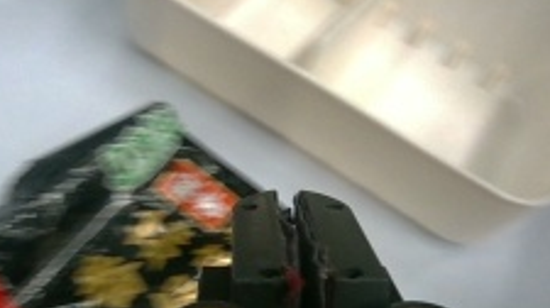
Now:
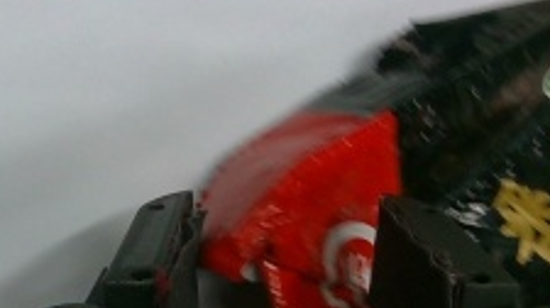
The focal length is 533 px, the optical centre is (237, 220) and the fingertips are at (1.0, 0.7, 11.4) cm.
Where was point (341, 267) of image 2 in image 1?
out of view
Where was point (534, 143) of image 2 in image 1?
[107, 223]
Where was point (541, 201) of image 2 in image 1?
[111, 263]
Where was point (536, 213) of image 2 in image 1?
[107, 273]
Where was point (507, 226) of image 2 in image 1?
[83, 288]
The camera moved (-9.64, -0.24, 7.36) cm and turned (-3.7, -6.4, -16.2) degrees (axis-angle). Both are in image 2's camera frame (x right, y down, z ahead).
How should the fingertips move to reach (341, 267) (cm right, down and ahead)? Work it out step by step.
In image 1: out of view, so can't triangulate
Estimated depth: about 9.3 cm
Right of the camera = (x - centre x) * depth / focal length = (341 - 237) * 9.3 / 533 = 1.8 cm
Down from the camera = (y - centre y) * depth / focal length = (267 - 220) * 9.3 / 533 = 0.8 cm
Offset = (right, down, depth) - fingertips = (1.8, 0.8, 9.3) - (1.0, 0.7, 11.4) = (0.8, 0.1, -2.1) cm
Would the fingertips close on that exact spot? yes
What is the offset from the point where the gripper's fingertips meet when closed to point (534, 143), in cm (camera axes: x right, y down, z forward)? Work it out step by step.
In image 1: (107, 223)
Lens distortion: small
With the camera's turn undone = (107, 223) rotated by (3.7, 6.4, 16.2) degrees = (177, 162)
Parallax in x = 177 - 534 = -357 px
Pixels from centre = 177 - 237 = -60 px
Depth = (focal length * move right - pixels from centre * move ahead) / parallax = (533 * (-9.64) - (-60) * 7.36) / (-357) = (-5138.12 - (-441.6)) / (-357) = -4696.52 / (-357) = 13.2 cm
Right of the camera = (x - centre x) * depth / focal length = (534 - 237) * 13.2 / 533 = 7.4 cm
Down from the camera = (y - centre y) * depth / focal length = (143 - 220) * 13.2 / 533 = -1.9 cm
Offset = (right, down, depth) - fingertips = (7.4, -1.9, 13.2) - (1.0, 0.7, 11.4) = (6.4, -2.6, 1.8) cm
Would the fingertips close on that exact spot? no
